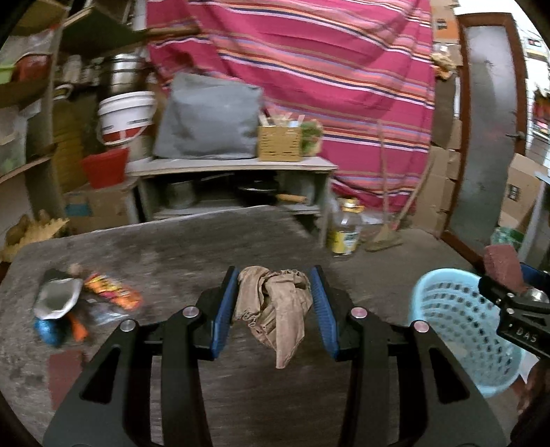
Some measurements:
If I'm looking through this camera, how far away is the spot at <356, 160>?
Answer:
Roughly 1.19m.
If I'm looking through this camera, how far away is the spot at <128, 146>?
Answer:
Roughly 0.74m.
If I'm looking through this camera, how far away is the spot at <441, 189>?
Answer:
Roughly 1.28m.
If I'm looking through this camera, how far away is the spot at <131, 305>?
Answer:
Roughly 0.20m.
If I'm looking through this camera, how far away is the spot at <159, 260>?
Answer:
Roughly 0.31m.
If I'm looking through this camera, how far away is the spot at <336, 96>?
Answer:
Roughly 0.99m.
